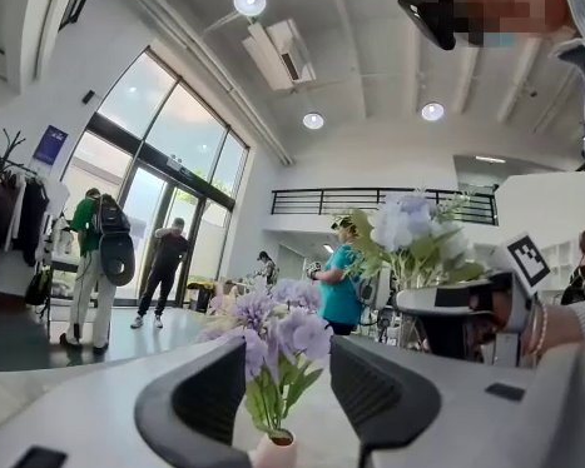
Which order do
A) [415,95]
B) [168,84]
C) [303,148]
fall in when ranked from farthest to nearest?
[303,148], [415,95], [168,84]

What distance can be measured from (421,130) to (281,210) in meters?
5.014

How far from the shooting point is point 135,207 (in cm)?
264.3

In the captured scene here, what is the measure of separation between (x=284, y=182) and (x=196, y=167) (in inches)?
115.41

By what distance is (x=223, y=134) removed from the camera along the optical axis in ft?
14.481

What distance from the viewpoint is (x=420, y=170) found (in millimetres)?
4642

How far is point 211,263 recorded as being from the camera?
4.248m

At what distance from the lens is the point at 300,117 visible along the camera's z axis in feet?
18.058

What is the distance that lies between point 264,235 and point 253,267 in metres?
1.062

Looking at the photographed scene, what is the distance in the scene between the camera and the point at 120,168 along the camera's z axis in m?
2.287

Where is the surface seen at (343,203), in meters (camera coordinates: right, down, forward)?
(1.432, -0.864, 5.200)

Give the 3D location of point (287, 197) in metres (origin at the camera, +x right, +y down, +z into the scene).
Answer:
(-0.153, -1.156, 5.867)

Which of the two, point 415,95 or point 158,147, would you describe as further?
point 415,95

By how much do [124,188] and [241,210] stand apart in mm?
2720

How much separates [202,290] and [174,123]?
11.433ft

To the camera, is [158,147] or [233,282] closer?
[158,147]

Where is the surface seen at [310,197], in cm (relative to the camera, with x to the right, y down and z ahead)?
(52.2, -110.3, 559.7)

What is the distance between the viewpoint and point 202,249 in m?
4.014

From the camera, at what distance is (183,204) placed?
139.69 inches

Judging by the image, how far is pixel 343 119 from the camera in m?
5.512

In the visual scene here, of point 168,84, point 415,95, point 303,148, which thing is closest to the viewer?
point 168,84

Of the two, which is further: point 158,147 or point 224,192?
point 224,192

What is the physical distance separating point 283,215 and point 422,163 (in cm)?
431.6
